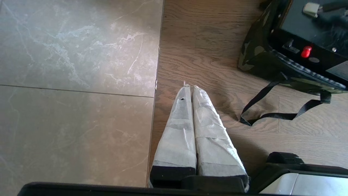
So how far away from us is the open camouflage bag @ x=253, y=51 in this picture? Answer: approx. 53.2 cm
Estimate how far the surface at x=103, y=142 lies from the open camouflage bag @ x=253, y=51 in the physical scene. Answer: approx. 56.3 cm
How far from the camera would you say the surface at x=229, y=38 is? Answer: approx. 63.3 cm
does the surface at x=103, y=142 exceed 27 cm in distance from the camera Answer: yes
